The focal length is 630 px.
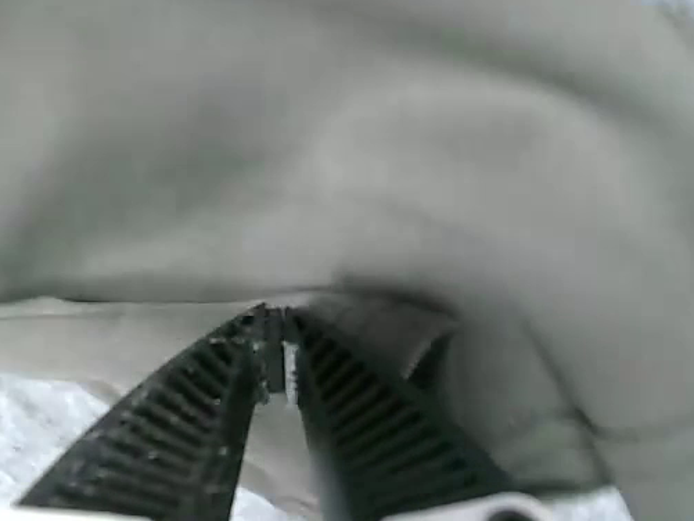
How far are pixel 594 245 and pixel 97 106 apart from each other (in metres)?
0.110

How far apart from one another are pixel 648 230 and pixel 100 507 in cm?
11.4

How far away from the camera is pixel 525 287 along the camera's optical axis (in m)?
0.138

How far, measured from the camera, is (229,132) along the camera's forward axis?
5.23 inches

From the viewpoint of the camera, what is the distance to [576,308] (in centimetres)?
13.9

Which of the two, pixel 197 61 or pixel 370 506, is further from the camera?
pixel 197 61

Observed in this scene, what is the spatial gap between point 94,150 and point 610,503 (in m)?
0.178

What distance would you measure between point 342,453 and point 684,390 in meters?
0.094

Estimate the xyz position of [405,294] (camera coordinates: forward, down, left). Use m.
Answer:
(0.143, 0.008, -0.013)

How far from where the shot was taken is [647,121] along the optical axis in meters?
0.123

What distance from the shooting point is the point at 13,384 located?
7.37 inches

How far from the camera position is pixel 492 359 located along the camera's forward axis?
0.148 meters

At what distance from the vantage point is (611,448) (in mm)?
156

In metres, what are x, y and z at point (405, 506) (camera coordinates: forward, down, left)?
(0.084, 0.032, -0.008)

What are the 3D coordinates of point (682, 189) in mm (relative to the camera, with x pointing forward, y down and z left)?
(129, -14, -67)

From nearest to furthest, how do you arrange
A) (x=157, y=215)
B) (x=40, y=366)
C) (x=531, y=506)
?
(x=531, y=506) < (x=157, y=215) < (x=40, y=366)

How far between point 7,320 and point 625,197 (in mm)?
151

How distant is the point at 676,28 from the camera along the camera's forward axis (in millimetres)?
120

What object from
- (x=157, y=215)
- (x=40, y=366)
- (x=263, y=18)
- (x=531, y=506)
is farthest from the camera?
(x=40, y=366)

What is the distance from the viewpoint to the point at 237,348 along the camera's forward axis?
118 millimetres

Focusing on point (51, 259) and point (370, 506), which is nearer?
point (370, 506)

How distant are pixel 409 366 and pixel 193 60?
8.2 cm

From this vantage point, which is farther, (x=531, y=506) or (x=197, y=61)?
(x=197, y=61)
